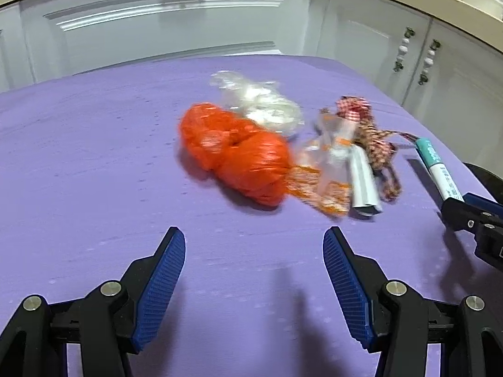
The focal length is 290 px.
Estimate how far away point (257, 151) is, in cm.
17.2
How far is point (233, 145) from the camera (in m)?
0.185
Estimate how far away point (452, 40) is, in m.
0.477
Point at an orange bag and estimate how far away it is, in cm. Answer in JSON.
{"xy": [247, 156], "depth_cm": 17.0}
